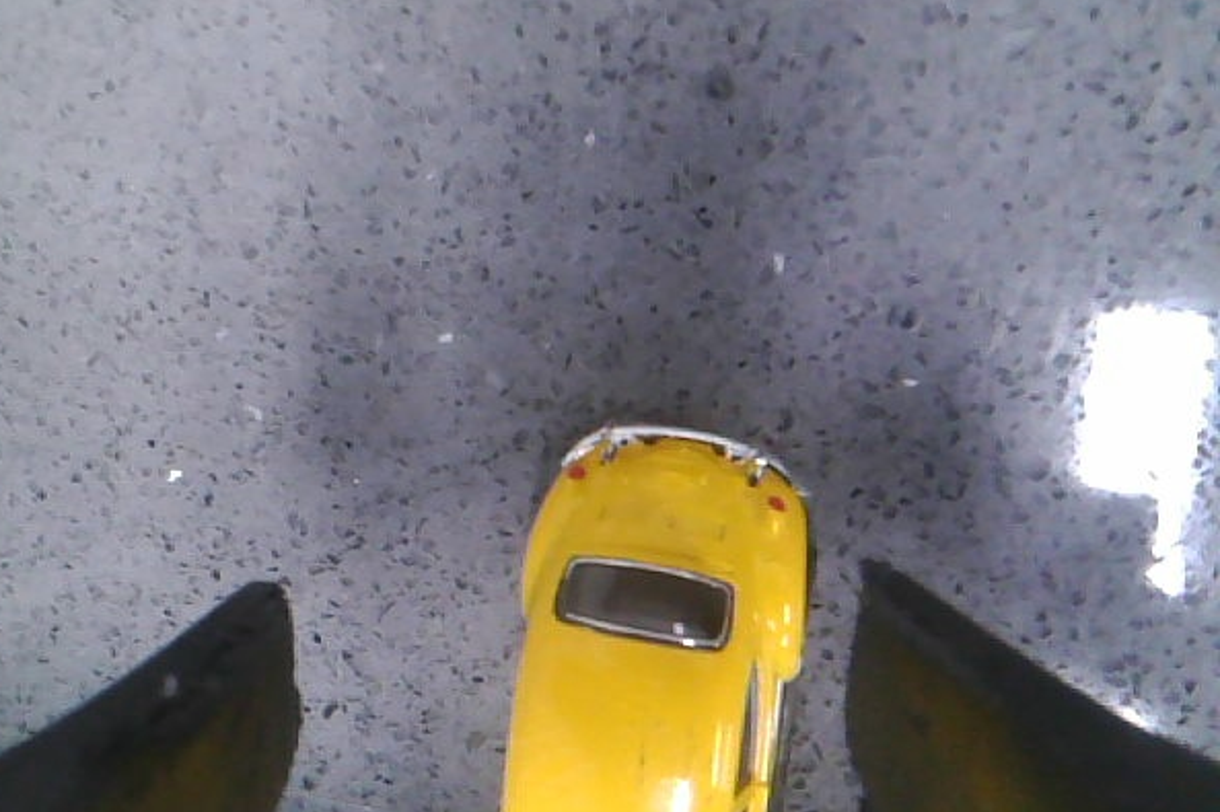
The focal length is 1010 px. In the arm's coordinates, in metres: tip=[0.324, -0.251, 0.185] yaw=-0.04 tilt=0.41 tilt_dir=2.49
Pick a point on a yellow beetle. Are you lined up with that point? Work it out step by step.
Yellow beetle: pixel (669, 566)
Going straight down, the gripper lands at: (607, 642)
Gap right in the picture ≈ 0.007 m
Gap up in the picture ≈ 0.009 m
Picture right, in the arm's axes = (cos(yaw), sin(yaw)) = (cos(-0.04), sin(-0.04)) = (0.999, -0.040)
Picture up, in the arm's axes = (-sin(yaw), cos(yaw)) = (0.040, 0.999)
Move = gap right × picture right + gap up × picture up = 0.007 × (0.999, -0.040) + 0.009 × (0.040, 0.999) = (0.007, 0.009) m
Goal = tip + move = (0.324, -0.251) + (0.007, 0.009) = (0.331, -0.242) m
Distance to move = √(0.007² + 0.009²) = 0.011 m
Lined up (within 0.02 m)? 0.011 < 0.02, so yes
